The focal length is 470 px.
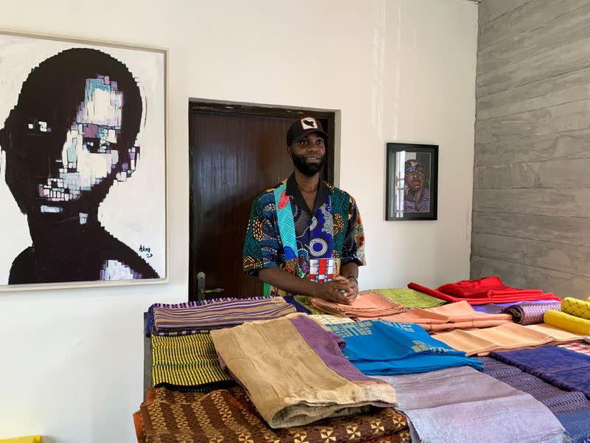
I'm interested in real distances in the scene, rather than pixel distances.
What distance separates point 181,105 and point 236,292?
119 cm

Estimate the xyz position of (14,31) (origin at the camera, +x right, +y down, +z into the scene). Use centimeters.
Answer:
(-135, -91, 225)

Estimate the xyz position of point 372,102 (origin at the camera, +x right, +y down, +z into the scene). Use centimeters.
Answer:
(50, -77, 306)

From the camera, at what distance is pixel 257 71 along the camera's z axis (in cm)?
278

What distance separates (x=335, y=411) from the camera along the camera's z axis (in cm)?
85

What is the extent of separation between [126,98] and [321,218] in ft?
4.09

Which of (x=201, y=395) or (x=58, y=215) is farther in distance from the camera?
(x=58, y=215)

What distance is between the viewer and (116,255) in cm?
247

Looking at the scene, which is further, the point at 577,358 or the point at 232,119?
the point at 232,119

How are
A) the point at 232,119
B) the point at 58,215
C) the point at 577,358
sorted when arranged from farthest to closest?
1. the point at 232,119
2. the point at 58,215
3. the point at 577,358

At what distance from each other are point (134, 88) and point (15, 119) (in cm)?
58

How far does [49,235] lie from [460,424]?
85.4 inches

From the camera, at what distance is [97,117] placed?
2.41 metres

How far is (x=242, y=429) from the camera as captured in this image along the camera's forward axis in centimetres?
81

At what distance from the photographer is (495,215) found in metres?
3.19

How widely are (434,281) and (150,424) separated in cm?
280

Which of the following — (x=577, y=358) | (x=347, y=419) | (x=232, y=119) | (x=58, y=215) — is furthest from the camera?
(x=232, y=119)

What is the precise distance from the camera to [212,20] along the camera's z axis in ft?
8.75

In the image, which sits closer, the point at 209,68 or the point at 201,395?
the point at 201,395

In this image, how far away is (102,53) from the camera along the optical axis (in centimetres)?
241

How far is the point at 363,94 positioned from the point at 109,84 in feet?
5.06

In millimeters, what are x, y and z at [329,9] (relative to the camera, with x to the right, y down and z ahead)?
(213, -1318, 2908)

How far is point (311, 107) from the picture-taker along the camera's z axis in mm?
2924
